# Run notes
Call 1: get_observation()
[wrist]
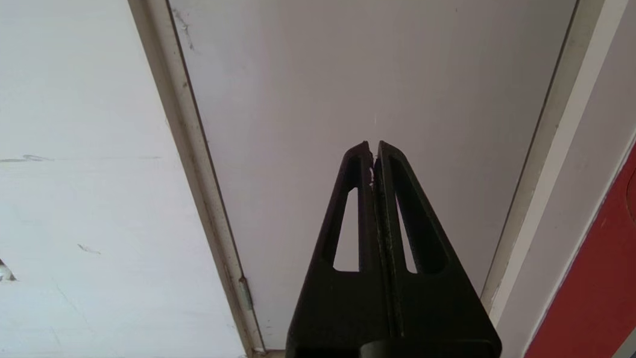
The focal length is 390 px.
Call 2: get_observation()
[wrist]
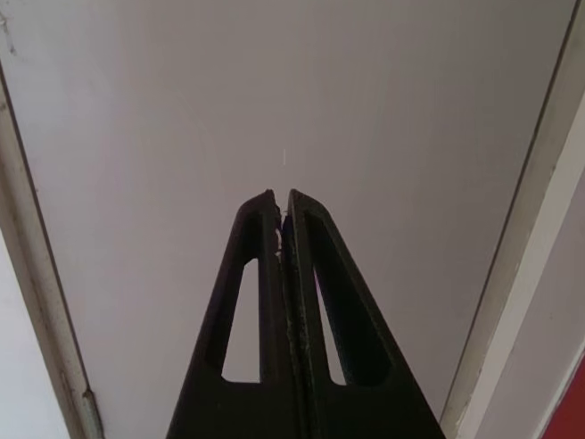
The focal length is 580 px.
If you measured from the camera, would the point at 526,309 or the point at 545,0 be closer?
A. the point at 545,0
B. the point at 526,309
A.
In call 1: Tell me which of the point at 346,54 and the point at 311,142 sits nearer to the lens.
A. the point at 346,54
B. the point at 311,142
A.
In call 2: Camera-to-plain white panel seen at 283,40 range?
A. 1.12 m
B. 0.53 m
B.
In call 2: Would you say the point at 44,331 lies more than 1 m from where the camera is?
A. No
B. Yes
A.
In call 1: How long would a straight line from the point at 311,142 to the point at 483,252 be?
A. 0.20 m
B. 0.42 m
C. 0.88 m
B.
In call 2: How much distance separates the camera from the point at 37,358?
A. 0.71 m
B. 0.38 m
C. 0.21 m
A.
